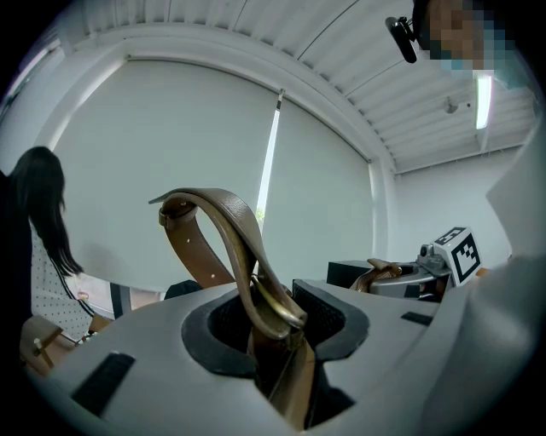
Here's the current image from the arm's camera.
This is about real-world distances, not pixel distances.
**Question:** Judging from the image, how far is the point at (167, 139) from the point at (304, 161)? A rough figure will do.
**Answer:** Roughly 101 cm in a straight line.

**Question:** How far from the point at (367, 249) is the point at (264, 216)? A rough figure will do.
**Answer:** I'd say 151 cm.

**Question:** How do the point at (367, 249) and the point at (237, 268) compare, which is closer to the camera?
**Answer:** Going with the point at (237, 268).

**Question:** What's the 3D distance the point at (155, 206) to the point at (237, 268)? A rough figure will do.
**Answer:** About 75 cm.

**Question:** Compared with the point at (304, 161), is the point at (167, 139) closer to the camera?
**Answer:** Yes

**Question:** how far away is the point at (290, 261) from the camera in this shot
A rough figure will do.
**Answer:** Roughly 86 cm from the viewpoint.

**Question:** Is the point at (155, 206) nearer to the camera than the point at (264, 216), or the other way round?
**Answer:** The point at (155, 206), I think.

